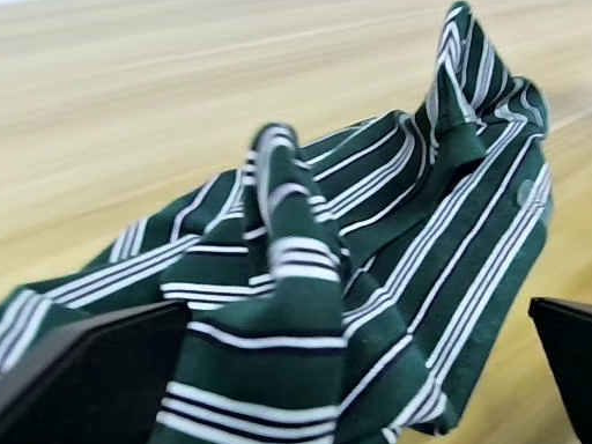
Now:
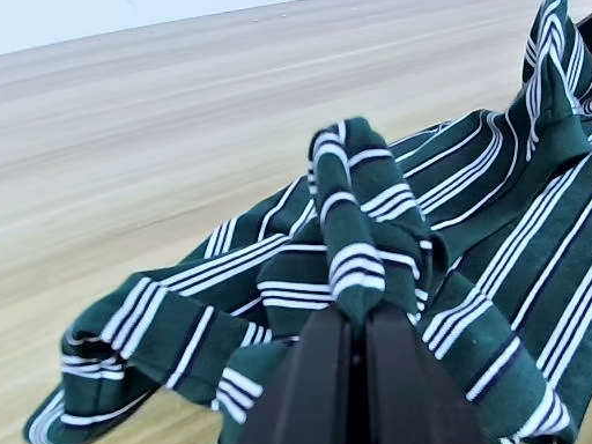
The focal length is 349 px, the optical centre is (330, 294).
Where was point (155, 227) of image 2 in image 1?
[68, 224]
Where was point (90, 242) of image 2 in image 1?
out of view
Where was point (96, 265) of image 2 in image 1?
[1, 268]
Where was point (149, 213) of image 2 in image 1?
[62, 209]
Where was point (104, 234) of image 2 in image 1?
[11, 233]
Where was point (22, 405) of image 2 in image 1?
out of view
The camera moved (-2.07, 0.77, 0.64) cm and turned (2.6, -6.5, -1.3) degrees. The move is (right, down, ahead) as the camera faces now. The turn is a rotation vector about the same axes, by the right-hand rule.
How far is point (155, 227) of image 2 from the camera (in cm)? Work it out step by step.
Same point in image 1: (68, 224)
Lens distortion: small
Without the rotation = (68, 224) rotated by (-2.6, 6.5, 1.3) degrees = (128, 240)
Parallax in x = 128 − 155 = -27 px
Pixels from centre = 128 − 330 = -202 px
Depth = (focal length × move right − pixels from centre × move ahead) ÷ parallax = (349 × (-2.07) − (-202) × 0.64) ÷ (-27) = (-722.43 − (-129.28)) ÷ (-27) = -593.15 ÷ (-27) = 22.0 cm
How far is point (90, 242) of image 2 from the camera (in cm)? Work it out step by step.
Same point in image 1: out of view, so can't triangulate
Estimated depth ≈ 21.4 cm
